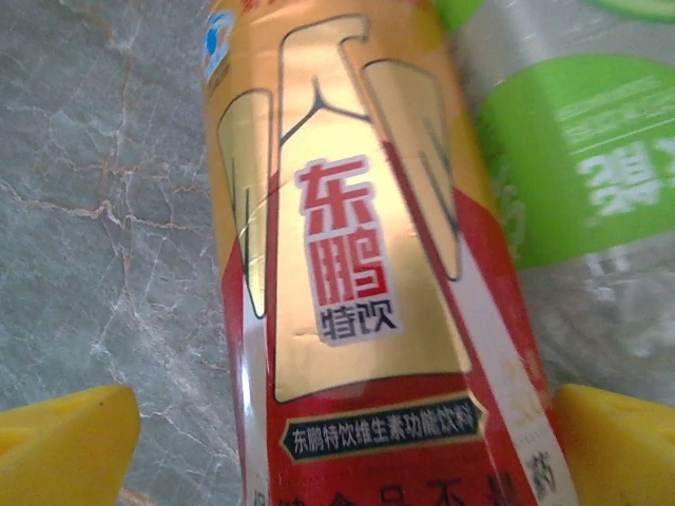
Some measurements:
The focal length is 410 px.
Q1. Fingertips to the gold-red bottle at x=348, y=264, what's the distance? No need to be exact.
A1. My estimate: 4 centimetres.

